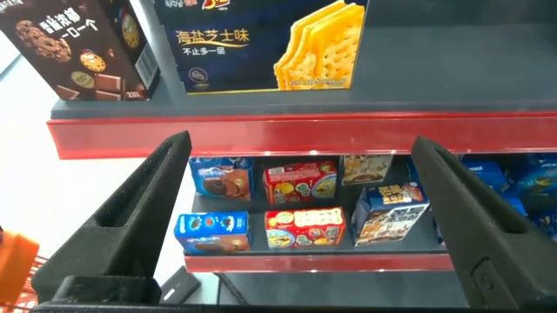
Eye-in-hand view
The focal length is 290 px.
What's the z-distance of the spot at (x=359, y=16) from the camera, in inches?

I'd estimate 8 in.

How far away does the spot at (x=469, y=79) sit from the point where this was shot, in inches?

Estimated at 11 in.

Give me the range from the camera to the spot at (x=225, y=34). In inches, please.

Around 9 in.

